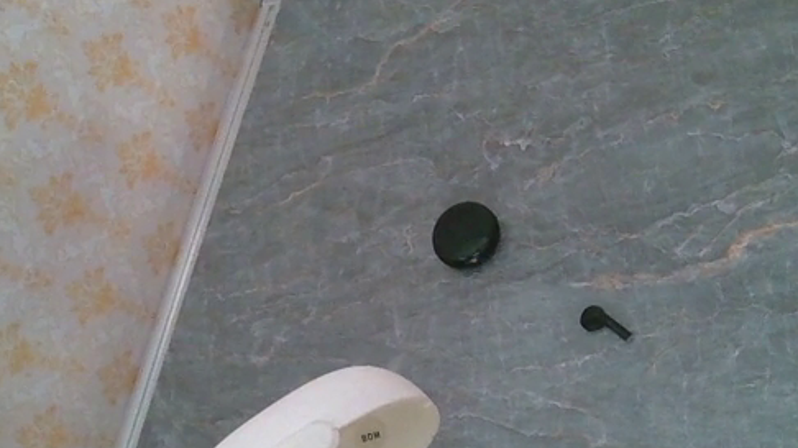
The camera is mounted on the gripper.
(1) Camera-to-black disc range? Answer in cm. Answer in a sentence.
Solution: The camera is separated from the black disc by 45.1 cm.
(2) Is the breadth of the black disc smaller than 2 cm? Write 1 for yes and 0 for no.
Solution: 0
